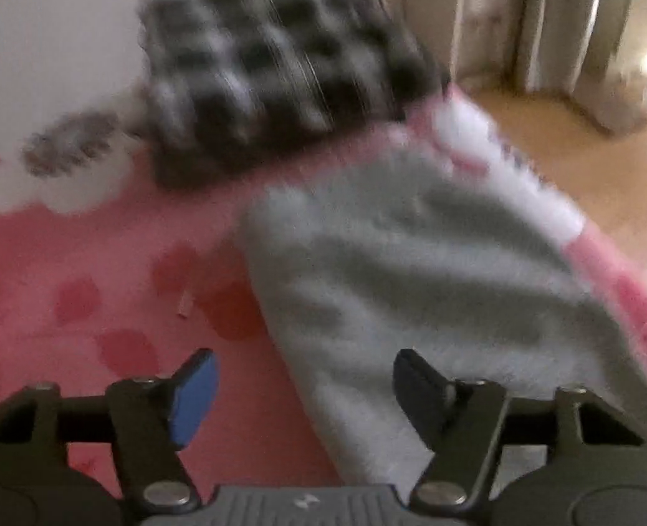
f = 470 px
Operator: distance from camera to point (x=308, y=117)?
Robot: 13.8in
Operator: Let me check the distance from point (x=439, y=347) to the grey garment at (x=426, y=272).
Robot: 1.8in
